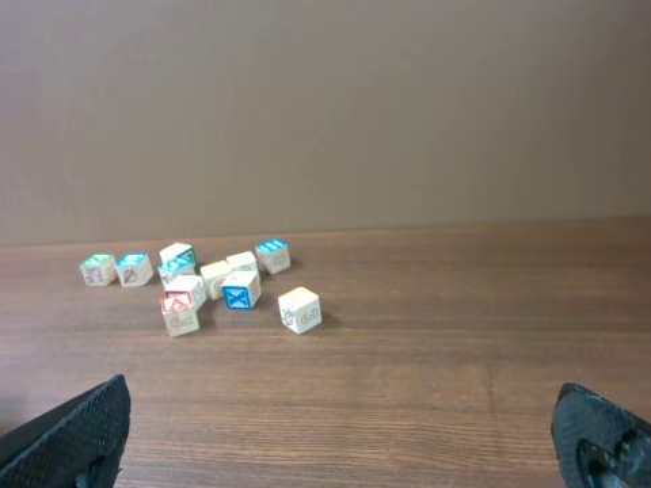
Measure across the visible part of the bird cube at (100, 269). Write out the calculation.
Real span ≈ 4.1 cm
Opposite edges: (80, 269), (115, 269)
Span in the image = 115 - 80 = 35 px
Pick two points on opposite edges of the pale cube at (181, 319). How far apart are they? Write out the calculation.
Real span ≈ 3.8 cm
Opposite edges: (174, 296), (185, 332)
Span in the image = √((185 - 174)² + (332 - 296)²) = 38 px
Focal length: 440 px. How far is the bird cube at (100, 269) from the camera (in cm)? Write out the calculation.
Distance = focal length · real span / span in the image = 440 · 4.1 / 35 = 51.5 cm
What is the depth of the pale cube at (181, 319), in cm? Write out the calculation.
Distance = focal length · real span / span in the image = 440 · 3.8 / 38 = 44.0 cm
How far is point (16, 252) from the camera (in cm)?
68.2
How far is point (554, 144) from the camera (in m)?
0.57
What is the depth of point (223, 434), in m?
0.32
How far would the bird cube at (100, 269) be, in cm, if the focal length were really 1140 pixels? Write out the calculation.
Distance = focal length · real span / span in the image = 1140 · 4.1 / 35 = 133.5 cm
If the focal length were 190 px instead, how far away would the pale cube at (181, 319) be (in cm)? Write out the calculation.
Distance = focal length · real span / span in the image = 190 · 3.8 / 38 = 19.0 cm
